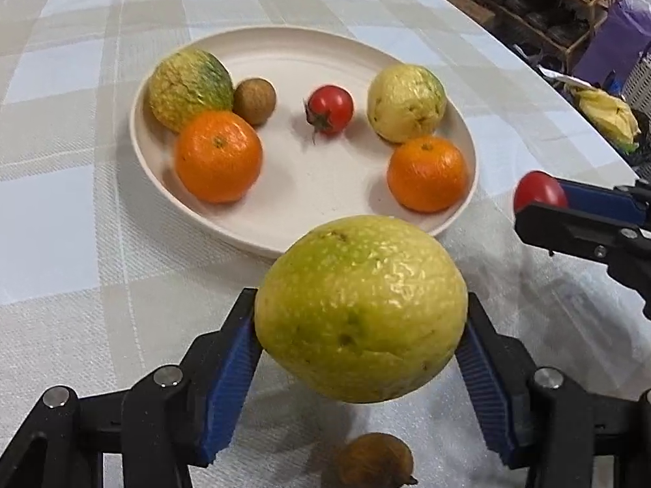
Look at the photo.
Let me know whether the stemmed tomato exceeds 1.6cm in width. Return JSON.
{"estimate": true}
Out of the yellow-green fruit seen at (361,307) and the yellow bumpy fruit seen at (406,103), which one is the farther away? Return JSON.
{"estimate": "yellow bumpy fruit"}
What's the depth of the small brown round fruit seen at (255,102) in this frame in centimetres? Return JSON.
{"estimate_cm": 25.9}
